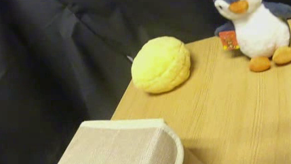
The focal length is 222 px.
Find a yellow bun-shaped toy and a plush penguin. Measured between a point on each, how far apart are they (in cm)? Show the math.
Yellow bun-shaped toy: pixel (161, 64), depth: about 52.9 cm
Plush penguin: pixel (255, 26), depth: about 38.6 cm
Gap in the image plane: about 19.9 cm
Depth gap = 52.9 - 38.6 = 14.3 cm
Distance = sqrt(gap in the image plane^2 + depth gap^2) = sqrt(19.9^2 + 14.3^2) = 24.5 cm
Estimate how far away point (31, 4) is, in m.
0.77
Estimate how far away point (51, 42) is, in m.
0.85
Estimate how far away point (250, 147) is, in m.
0.35
